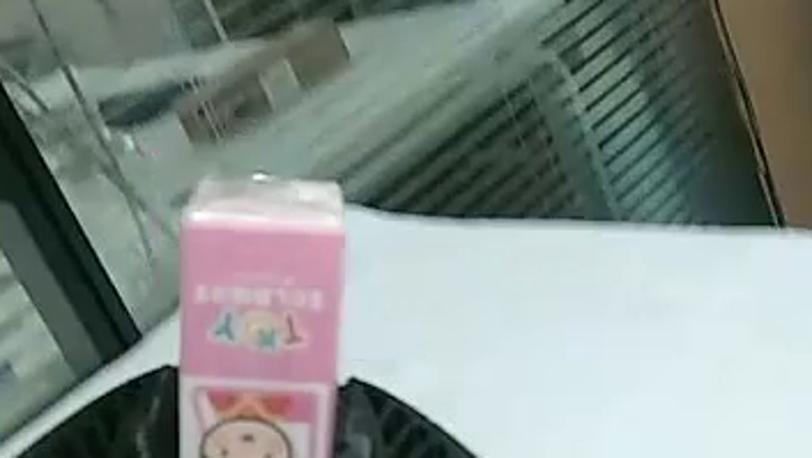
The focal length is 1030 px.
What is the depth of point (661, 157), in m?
1.173
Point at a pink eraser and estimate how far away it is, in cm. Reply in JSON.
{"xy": [263, 238], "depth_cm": 11.7}
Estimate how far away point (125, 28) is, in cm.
77.0
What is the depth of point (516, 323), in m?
0.559
